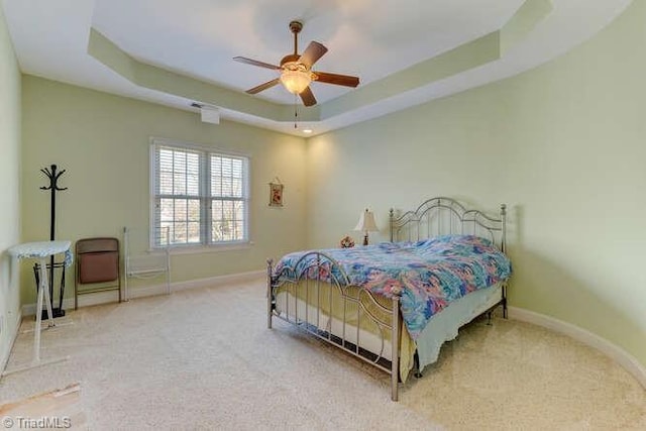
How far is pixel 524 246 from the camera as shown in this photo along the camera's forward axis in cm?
337

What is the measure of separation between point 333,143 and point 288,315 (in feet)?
11.3

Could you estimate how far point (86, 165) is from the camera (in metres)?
3.84

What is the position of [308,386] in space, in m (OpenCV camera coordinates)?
(-0.10, 1.17, 2.15)

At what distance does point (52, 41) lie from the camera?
9.23 ft

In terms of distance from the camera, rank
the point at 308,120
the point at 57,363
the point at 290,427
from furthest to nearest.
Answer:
the point at 308,120, the point at 57,363, the point at 290,427

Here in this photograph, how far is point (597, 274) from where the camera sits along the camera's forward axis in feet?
9.03

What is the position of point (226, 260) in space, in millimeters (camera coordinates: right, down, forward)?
(-1566, 738, 5094)

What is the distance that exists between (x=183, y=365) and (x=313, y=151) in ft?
14.3

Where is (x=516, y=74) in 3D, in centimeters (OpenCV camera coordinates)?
(209, -153, 339)

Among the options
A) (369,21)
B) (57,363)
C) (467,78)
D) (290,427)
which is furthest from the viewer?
(467,78)

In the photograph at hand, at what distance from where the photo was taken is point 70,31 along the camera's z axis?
2656 millimetres

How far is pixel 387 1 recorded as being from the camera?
2607mm

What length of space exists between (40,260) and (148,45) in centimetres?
236

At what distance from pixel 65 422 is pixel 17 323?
1974 mm

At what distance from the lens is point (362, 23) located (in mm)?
2912

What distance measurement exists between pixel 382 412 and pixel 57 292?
12.8 feet

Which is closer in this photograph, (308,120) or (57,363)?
(57,363)

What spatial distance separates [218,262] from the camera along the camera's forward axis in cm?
501

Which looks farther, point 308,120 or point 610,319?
point 308,120

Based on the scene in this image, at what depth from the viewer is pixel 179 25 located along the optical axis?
9.68 ft

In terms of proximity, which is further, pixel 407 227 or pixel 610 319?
pixel 407 227

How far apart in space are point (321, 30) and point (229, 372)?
3119mm
